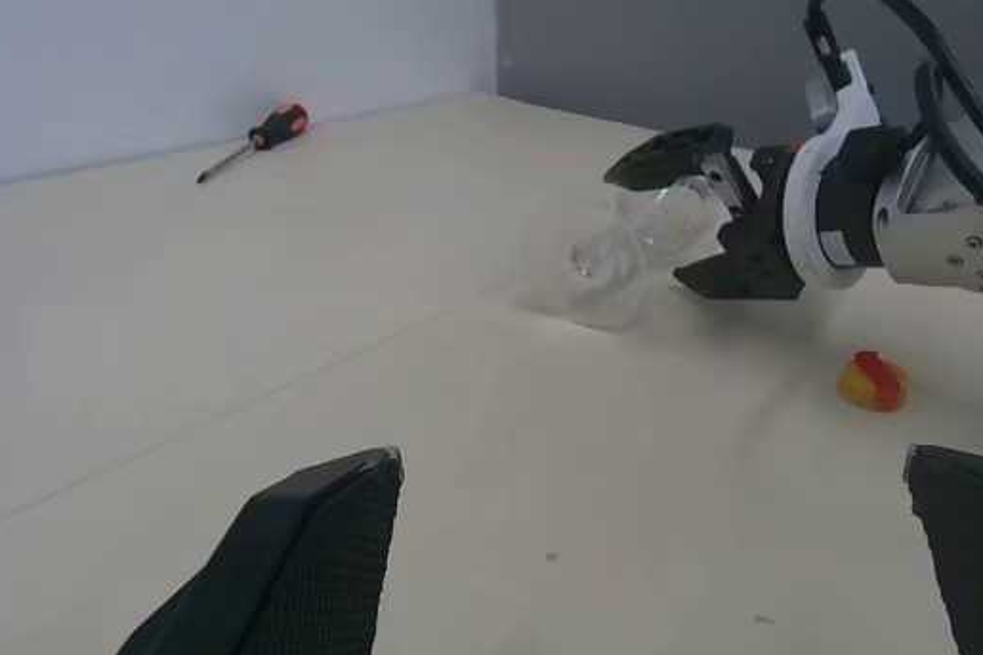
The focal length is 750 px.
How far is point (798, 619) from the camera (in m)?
0.234
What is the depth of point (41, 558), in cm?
24.3
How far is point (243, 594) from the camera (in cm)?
6.4
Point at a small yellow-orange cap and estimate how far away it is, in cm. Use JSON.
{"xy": [871, 380], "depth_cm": 33.3}
